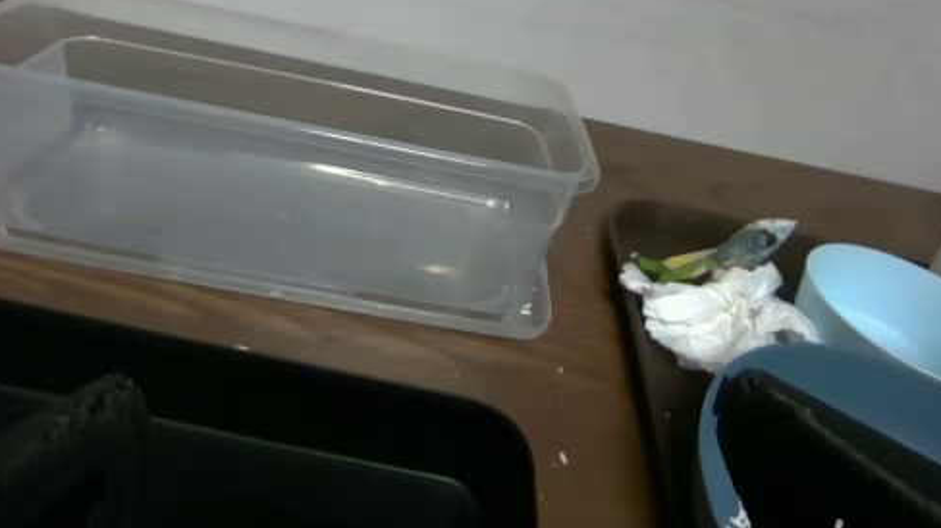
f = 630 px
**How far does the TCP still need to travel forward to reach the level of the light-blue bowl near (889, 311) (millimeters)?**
251mm

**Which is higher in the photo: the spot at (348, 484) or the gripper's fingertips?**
the gripper's fingertips

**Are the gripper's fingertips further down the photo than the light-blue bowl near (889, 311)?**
yes

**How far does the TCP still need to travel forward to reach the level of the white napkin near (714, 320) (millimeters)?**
209mm

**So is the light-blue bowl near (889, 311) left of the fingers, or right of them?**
right

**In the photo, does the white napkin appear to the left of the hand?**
no

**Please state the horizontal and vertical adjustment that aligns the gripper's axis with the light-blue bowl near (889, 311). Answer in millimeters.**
right 295mm and down 174mm

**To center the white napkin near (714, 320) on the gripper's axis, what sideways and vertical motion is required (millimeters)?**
right 160mm and down 148mm

